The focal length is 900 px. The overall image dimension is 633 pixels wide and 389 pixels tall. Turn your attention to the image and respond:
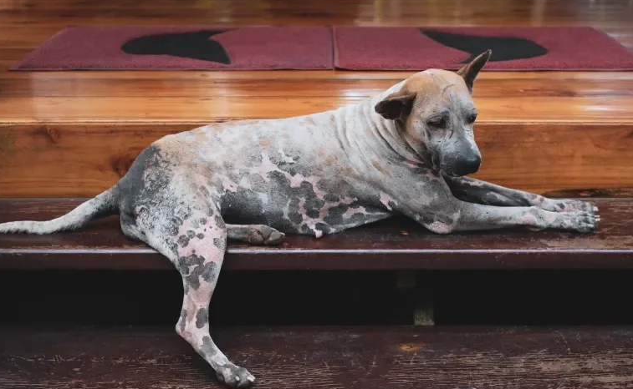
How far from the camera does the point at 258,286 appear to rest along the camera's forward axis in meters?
2.43

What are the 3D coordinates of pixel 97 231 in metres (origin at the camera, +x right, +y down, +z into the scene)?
(-0.53, 0.09, 2.18)

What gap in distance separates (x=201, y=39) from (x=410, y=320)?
1.62 metres

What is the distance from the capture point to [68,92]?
2.67 metres

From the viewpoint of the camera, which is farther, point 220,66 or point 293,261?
point 220,66

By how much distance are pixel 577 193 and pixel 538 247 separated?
1.34ft

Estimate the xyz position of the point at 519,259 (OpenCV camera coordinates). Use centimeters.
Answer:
(46, 15, 204)

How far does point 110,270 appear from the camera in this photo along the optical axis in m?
2.38

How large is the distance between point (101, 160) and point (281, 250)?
0.62m

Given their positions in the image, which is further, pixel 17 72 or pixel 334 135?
pixel 17 72

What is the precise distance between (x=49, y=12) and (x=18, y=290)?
75.5 inches

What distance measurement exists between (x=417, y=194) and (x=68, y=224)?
0.83 m

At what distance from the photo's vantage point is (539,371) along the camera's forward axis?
1.90m

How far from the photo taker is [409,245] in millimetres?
2069

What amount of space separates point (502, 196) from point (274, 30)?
65.4 inches

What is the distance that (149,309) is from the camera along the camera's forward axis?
2435mm

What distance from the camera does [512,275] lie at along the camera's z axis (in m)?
2.42

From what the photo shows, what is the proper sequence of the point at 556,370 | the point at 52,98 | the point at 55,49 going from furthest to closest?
the point at 55,49 → the point at 52,98 → the point at 556,370

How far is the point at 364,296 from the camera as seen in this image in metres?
2.39

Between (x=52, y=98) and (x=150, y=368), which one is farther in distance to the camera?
(x=52, y=98)

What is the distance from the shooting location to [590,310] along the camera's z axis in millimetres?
2421

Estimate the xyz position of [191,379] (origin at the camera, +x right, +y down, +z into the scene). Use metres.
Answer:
(-0.26, 0.39, 1.89)

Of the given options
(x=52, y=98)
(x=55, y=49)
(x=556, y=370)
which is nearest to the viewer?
(x=556, y=370)
